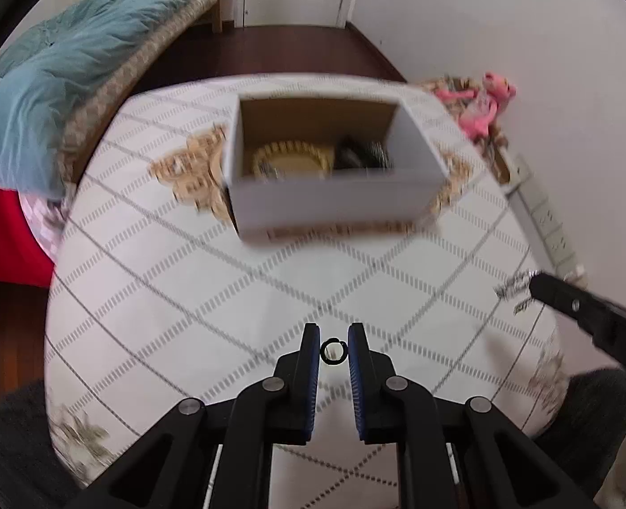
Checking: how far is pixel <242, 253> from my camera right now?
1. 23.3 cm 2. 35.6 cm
1.
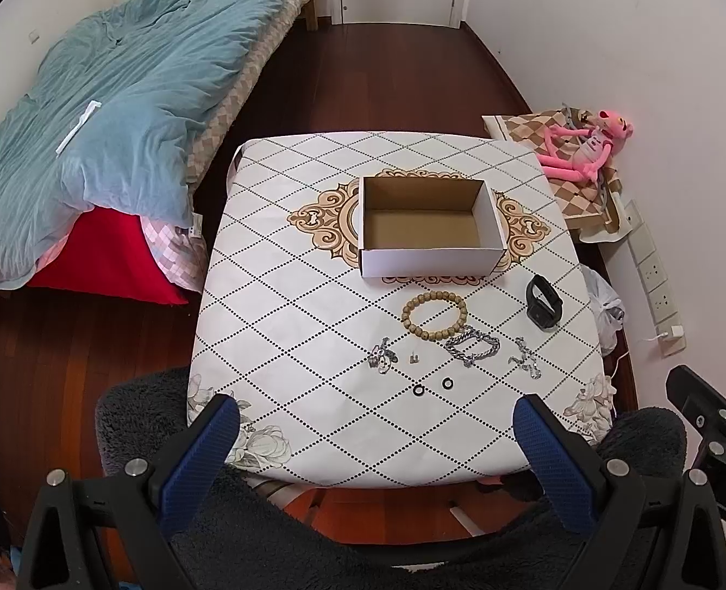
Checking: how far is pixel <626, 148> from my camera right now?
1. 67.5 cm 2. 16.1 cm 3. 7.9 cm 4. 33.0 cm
1.
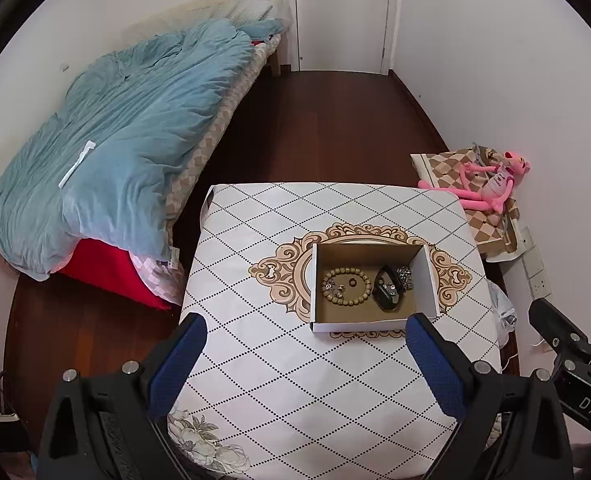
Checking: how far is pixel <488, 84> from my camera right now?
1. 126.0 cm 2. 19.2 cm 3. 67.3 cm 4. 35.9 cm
3.
